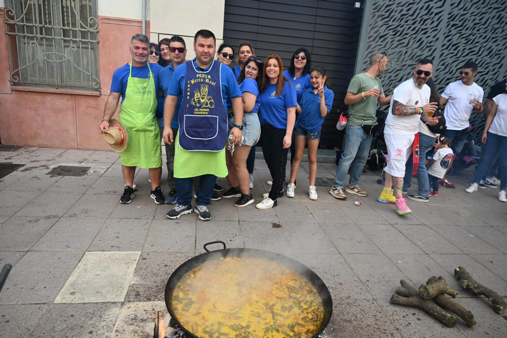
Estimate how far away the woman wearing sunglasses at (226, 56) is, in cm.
441.0
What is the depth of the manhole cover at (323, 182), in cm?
590.2
